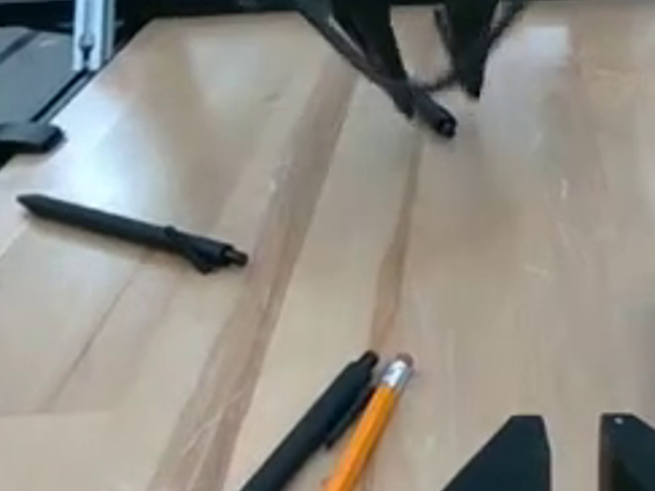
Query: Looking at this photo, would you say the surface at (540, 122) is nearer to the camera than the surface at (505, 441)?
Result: No
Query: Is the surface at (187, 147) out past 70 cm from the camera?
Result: No
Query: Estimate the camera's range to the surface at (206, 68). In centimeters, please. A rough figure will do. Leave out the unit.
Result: 61
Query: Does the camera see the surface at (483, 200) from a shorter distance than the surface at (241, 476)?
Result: No
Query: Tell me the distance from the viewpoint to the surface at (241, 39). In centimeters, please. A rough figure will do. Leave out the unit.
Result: 66
